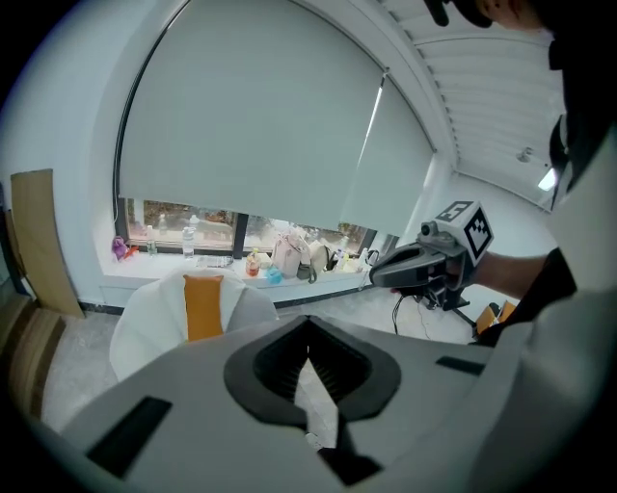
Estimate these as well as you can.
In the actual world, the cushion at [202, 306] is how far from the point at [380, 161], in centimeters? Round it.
~187 centimeters
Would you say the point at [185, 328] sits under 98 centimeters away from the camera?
yes
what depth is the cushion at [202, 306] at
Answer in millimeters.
~594 millimeters
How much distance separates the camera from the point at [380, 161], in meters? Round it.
~1.30 meters
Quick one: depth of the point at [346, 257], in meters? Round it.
~1.48 meters
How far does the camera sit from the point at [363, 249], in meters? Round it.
~1.85 meters
